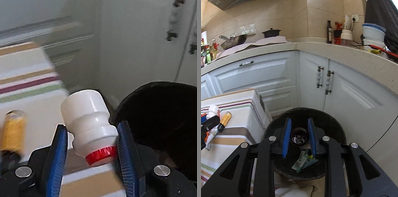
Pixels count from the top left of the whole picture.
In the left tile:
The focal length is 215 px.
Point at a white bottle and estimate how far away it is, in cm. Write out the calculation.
Position in the image: (87, 123)
Opposite edges: (72, 134), (109, 121)
Span in pixels = sqrt((109 - 72)**2 + (134 - 121)**2) = 39 px
True span ~ 2.1 cm
Distance from the camera = focal length * true span / span in pixels = 215 * 2.1 / 39 = 11.6 cm
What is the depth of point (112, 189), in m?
0.178
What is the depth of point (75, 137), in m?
0.111
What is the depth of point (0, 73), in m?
0.315
